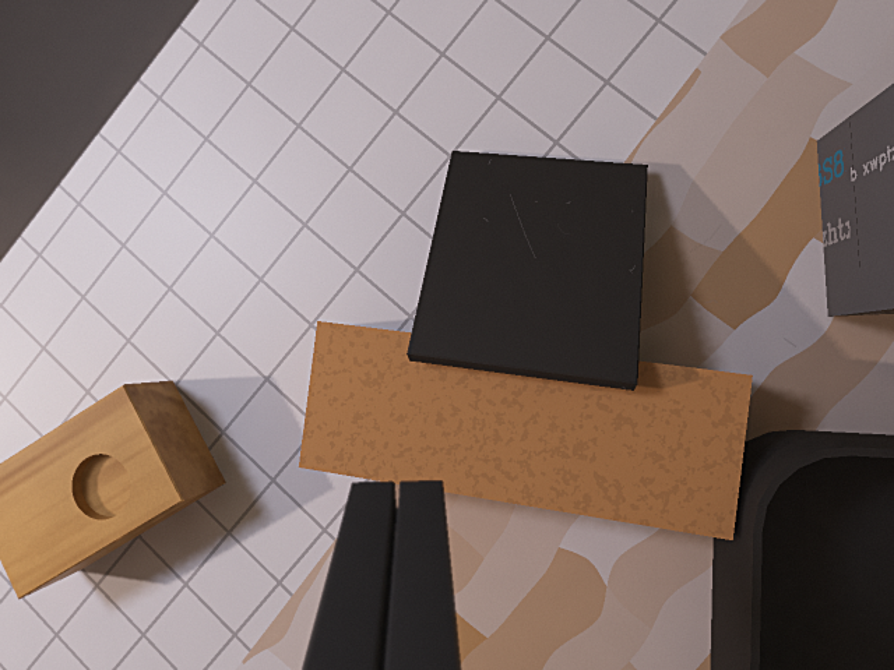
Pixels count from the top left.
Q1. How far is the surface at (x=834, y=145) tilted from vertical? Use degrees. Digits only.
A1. 0

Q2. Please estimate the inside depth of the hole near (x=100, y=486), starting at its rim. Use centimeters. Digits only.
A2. 0.4

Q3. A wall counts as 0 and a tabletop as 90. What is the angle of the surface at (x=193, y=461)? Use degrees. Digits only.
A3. 0

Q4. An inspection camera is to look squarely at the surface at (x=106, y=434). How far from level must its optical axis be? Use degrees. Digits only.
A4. 90

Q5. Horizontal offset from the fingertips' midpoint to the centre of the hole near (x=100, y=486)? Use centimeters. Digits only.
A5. 12.1

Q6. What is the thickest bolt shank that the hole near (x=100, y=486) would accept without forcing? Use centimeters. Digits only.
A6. 2.2

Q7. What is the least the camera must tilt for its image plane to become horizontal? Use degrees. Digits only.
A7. 9

